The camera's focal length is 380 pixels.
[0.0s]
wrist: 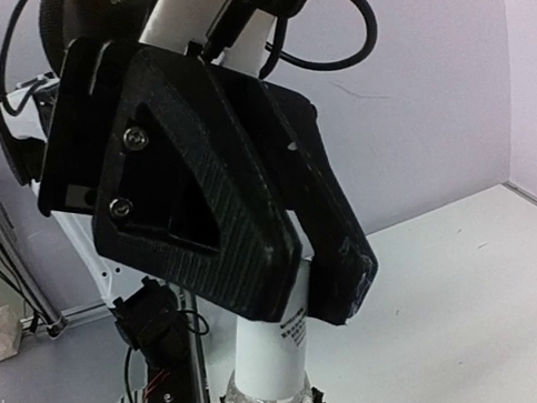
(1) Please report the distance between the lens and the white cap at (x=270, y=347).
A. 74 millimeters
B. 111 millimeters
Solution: A. 74 millimeters
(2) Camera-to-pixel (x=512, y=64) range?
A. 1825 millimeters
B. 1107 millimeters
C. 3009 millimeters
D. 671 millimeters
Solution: D. 671 millimeters
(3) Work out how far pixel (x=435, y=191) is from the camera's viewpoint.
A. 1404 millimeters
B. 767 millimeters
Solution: B. 767 millimeters
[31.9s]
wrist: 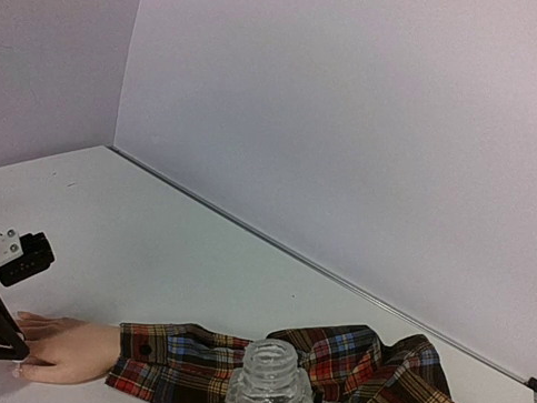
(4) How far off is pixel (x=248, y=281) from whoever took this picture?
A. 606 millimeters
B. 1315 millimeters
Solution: A. 606 millimeters
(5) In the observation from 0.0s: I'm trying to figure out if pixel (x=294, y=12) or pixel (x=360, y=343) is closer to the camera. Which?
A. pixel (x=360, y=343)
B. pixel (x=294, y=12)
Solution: B. pixel (x=294, y=12)
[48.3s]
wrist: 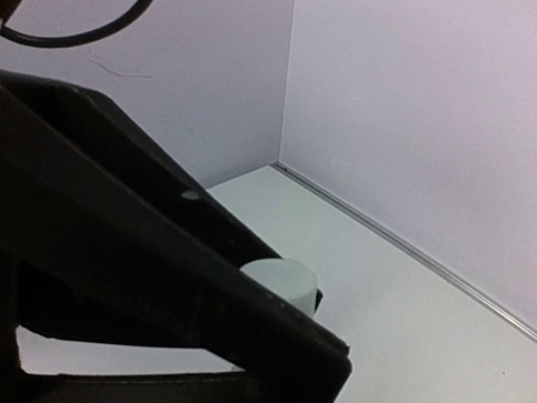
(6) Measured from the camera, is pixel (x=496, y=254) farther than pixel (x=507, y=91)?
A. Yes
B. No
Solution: A. Yes
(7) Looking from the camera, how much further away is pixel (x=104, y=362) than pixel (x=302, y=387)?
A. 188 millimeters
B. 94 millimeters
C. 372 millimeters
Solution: C. 372 millimeters
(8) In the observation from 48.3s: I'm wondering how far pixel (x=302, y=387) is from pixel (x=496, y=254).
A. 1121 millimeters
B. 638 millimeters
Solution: B. 638 millimeters
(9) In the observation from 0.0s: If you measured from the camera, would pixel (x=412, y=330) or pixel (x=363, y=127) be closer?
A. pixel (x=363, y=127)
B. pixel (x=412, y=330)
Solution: B. pixel (x=412, y=330)
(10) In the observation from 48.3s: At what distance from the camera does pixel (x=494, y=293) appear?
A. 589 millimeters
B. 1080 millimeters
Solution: A. 589 millimeters
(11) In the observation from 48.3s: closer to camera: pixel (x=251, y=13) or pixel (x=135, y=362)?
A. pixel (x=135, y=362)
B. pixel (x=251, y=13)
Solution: A. pixel (x=135, y=362)
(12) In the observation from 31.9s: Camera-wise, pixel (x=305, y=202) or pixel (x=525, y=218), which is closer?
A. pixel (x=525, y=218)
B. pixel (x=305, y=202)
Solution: A. pixel (x=525, y=218)
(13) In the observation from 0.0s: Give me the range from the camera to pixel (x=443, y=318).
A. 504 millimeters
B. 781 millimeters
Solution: A. 504 millimeters
